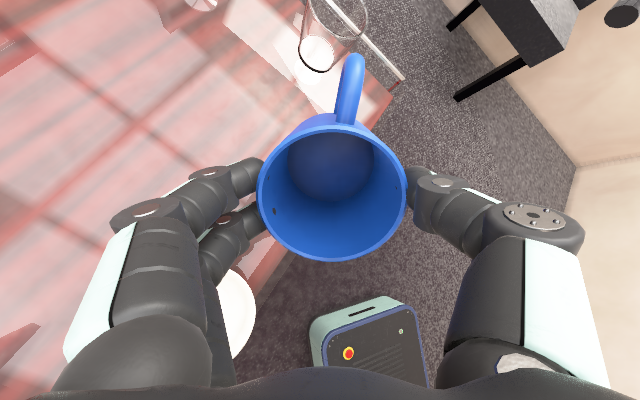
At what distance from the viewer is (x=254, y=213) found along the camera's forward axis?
0.149 meters

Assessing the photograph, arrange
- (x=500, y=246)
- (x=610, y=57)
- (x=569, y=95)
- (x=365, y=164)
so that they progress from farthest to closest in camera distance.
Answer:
(x=569, y=95), (x=610, y=57), (x=365, y=164), (x=500, y=246)

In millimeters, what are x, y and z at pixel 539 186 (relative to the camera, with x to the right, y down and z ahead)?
(1886, -116, 2005)

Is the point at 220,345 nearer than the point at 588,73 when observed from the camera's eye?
Yes

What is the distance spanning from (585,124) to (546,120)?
0.819 ft

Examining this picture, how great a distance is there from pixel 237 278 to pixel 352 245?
0.723 ft

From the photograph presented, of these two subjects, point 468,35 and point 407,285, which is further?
point 468,35

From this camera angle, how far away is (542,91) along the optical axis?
1930 millimetres

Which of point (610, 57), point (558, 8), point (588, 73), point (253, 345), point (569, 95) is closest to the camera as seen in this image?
point (253, 345)

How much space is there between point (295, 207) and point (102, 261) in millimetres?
135

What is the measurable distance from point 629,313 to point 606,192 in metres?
1.024

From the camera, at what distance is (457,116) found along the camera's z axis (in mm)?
1731

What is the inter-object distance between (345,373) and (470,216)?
0.085 metres

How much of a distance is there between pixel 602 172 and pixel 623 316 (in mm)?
1289

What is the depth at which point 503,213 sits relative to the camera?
0.085 meters

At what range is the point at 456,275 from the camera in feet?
5.085

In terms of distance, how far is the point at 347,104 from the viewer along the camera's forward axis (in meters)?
0.124

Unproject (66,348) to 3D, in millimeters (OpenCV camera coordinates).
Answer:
(-48, 28, 44)

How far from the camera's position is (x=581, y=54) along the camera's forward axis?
1634 mm

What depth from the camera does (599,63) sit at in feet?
5.317

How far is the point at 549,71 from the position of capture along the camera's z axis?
5.915 feet

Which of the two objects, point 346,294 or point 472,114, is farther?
point 472,114

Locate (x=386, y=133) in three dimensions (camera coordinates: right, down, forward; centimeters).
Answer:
(42.0, -42.0, 147.4)
